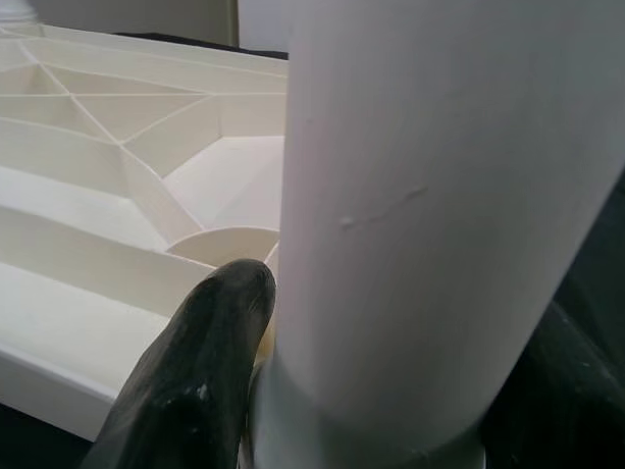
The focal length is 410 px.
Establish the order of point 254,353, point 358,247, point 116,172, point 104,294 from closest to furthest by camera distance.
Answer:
point 358,247, point 254,353, point 104,294, point 116,172

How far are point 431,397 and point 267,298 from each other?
0.141ft

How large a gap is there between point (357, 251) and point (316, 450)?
0.110 feet

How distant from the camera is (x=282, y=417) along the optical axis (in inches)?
2.59

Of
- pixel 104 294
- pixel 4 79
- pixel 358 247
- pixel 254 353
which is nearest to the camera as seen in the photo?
pixel 358 247

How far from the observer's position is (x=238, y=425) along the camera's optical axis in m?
0.065

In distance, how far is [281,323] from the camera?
0.062 meters

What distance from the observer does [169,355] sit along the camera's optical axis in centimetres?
6.0

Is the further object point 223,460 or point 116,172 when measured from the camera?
point 116,172

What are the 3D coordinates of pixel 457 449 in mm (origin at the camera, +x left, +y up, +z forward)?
(-22, -33, 64)

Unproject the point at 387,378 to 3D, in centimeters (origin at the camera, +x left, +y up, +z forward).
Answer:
(-1.0, -1.9, 5.5)

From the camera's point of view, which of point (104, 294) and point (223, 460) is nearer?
point (223, 460)

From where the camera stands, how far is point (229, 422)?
61mm

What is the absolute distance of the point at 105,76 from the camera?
30.2cm

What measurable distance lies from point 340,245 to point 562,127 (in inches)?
1.12

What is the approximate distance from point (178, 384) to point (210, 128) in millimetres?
243

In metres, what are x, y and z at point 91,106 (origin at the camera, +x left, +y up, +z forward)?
(0.141, 0.081, 0.261)

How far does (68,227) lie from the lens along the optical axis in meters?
0.141

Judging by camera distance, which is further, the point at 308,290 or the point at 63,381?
the point at 63,381

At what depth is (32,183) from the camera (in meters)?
0.217

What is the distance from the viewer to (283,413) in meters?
0.065

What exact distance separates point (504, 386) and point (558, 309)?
1.5 centimetres

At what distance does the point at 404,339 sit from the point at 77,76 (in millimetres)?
337
